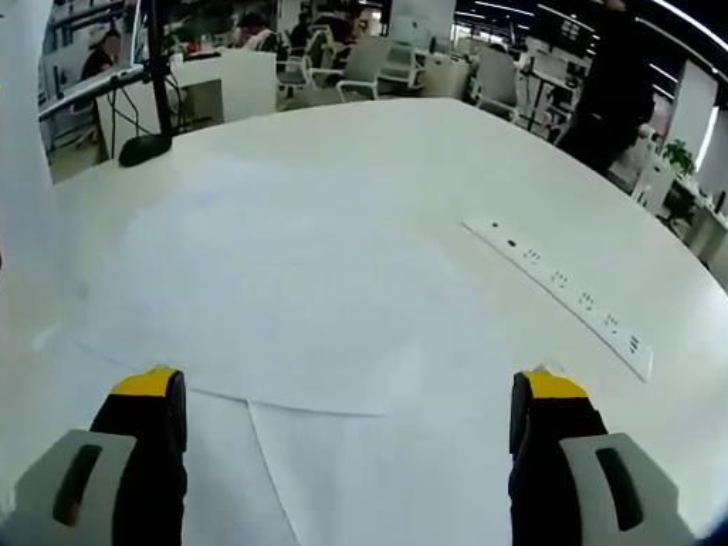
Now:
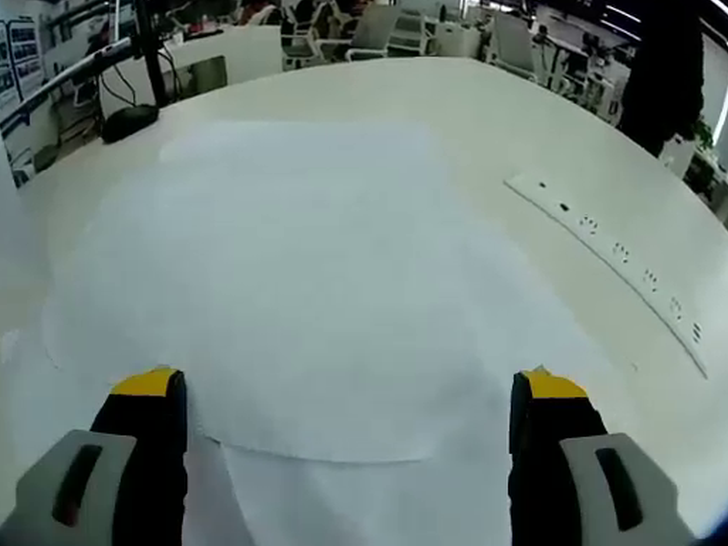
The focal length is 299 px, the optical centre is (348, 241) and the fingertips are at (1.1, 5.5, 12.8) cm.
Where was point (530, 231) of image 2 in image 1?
[477, 263]
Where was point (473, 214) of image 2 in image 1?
[432, 249]
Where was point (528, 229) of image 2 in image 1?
[476, 261]
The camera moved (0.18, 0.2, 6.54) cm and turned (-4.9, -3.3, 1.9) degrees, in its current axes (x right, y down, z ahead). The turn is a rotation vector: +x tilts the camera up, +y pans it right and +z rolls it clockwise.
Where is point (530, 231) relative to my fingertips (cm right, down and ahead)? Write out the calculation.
In image 1: (477, 263)
Lens distortion: too large to triangulate
Depth ≈ 19.4 cm
Right of the camera ≈ 13.6 cm
Down from the camera ≈ -0.7 cm
From the fingertips = (right, down, depth) - fingertips = (13.6, -0.7, 19.4) - (1.1, 5.5, 12.8) = (12.5, -6.2, 6.6) cm
Would closing now pinch that exact spot? no
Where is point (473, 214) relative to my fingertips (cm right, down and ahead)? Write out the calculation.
In image 1: (432, 249)
Lens distortion: too large to triangulate
Depth ≈ 20.5 cm
Right of the camera ≈ 9.2 cm
Down from the camera ≈ -2.0 cm
From the fingertips = (right, down, depth) - fingertips = (9.2, -2.0, 20.5) - (1.1, 5.5, 12.8) = (8.1, -7.5, 7.7) cm
Would closing now pinch that exact spot? no
